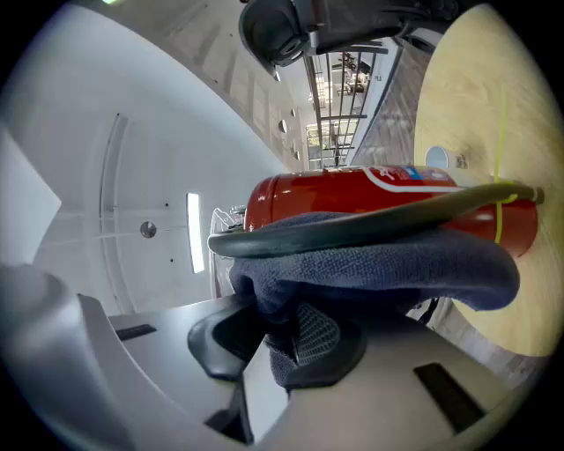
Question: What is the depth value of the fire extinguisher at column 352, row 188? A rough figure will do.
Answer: 0.1 m

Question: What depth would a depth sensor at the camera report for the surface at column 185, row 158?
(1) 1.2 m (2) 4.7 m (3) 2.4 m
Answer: 3

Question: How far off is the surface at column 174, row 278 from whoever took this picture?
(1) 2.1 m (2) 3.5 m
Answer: 1

